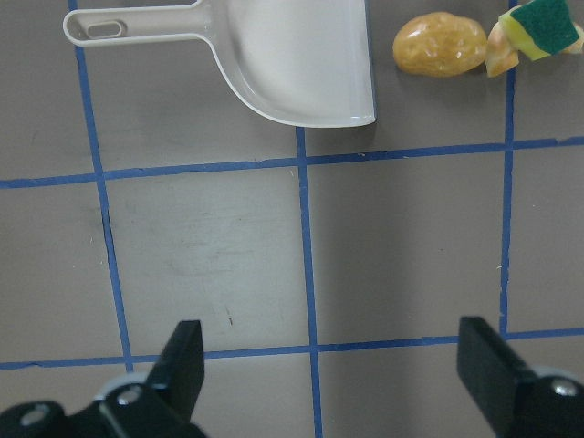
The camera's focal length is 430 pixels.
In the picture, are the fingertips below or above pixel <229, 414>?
above

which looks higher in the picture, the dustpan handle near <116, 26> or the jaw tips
the dustpan handle near <116, 26>

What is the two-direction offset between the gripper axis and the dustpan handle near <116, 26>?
18.9 cm to the left, then 16.4 cm up

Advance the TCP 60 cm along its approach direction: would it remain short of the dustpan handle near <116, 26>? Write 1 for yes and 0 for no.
0

